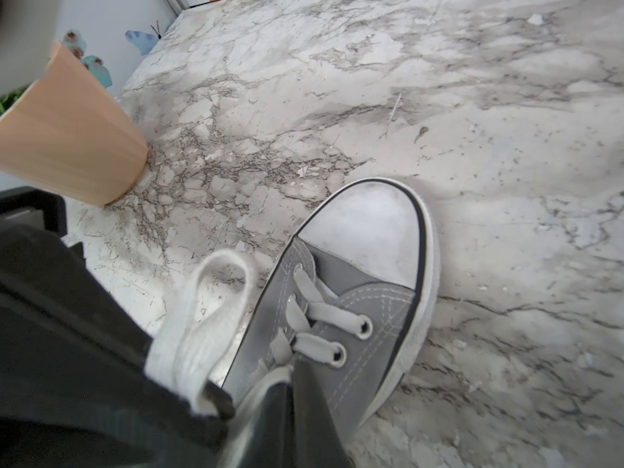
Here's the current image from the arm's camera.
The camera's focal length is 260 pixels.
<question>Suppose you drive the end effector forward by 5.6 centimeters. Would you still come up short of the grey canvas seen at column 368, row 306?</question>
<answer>No</answer>
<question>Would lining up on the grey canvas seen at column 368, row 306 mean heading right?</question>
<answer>Yes</answer>
